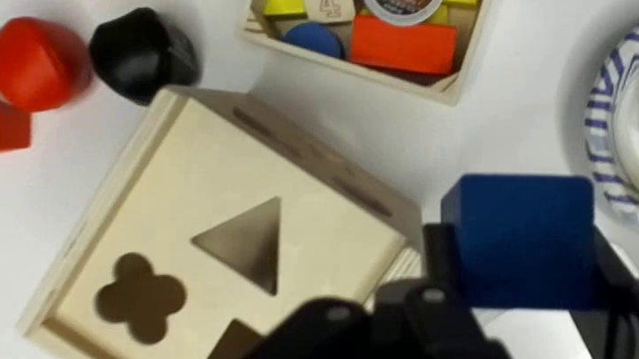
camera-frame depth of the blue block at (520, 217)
Roughly 0.146 meters
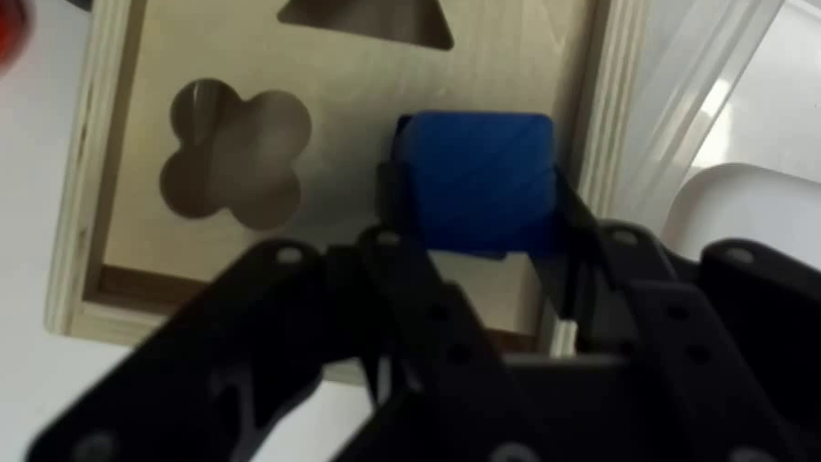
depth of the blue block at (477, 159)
Roughly 0.141 meters
